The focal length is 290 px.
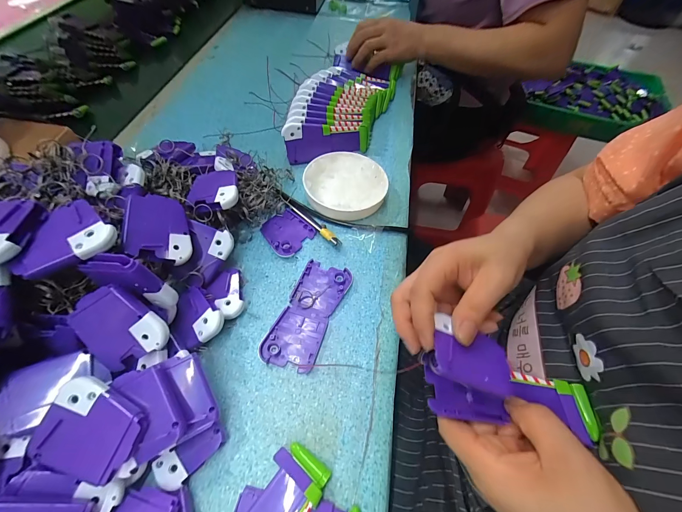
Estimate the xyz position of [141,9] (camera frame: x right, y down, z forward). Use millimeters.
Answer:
(-392, -484, 571)

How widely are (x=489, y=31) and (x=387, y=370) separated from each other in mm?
565

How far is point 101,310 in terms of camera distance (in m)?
0.220

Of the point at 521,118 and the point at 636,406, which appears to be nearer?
the point at 636,406

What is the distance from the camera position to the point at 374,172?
37.8cm

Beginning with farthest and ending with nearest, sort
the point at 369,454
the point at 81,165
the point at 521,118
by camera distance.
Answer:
the point at 521,118
the point at 81,165
the point at 369,454

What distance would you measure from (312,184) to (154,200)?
0.181 meters

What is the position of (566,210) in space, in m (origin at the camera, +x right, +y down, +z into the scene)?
(0.246, -0.050, 0.317)

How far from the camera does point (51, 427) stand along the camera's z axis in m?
0.191

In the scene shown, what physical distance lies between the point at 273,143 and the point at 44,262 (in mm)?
299

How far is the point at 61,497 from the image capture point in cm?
18.3

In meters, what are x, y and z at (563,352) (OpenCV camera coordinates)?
(0.193, 0.084, 0.252)

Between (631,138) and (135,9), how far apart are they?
83.8 cm

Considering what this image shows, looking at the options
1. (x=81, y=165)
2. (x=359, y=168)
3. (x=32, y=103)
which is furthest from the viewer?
(x=32, y=103)

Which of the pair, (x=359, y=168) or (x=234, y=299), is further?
(x=359, y=168)

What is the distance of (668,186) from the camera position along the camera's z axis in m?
0.221

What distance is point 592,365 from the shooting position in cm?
21.5

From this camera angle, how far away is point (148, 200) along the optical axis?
0.854 feet

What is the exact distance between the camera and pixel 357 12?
28.46 inches

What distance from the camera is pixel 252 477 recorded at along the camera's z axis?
0.745 feet

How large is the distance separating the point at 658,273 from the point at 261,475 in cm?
31.2

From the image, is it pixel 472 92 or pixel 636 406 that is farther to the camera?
pixel 472 92

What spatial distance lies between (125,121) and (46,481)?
0.557 metres
